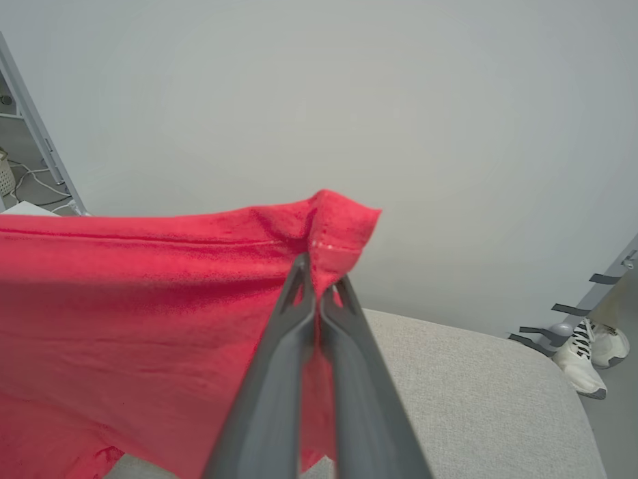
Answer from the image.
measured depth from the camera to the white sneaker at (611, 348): 86.1 cm.
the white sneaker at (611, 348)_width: 9.5 cm.
